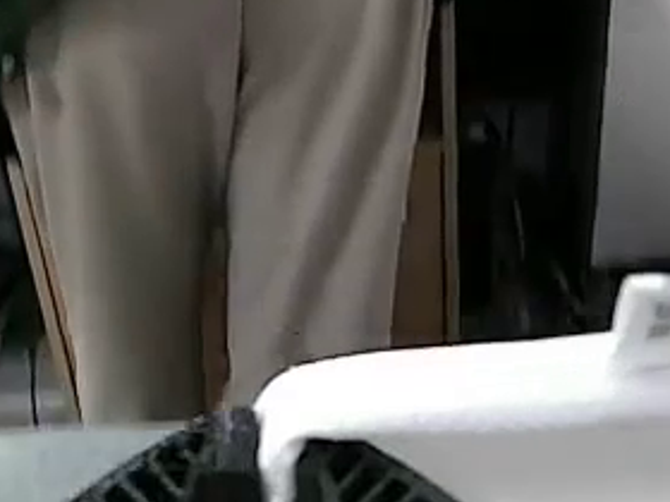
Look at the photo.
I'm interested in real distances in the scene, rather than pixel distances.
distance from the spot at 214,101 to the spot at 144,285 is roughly 18.1 cm
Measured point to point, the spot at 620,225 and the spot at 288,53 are 112.0 cm apart.
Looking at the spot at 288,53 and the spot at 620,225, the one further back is the spot at 620,225.
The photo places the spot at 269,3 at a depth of 81.1 cm.
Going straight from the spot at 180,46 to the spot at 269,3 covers 7.4 cm.
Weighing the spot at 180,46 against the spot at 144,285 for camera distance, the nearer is the spot at 180,46.
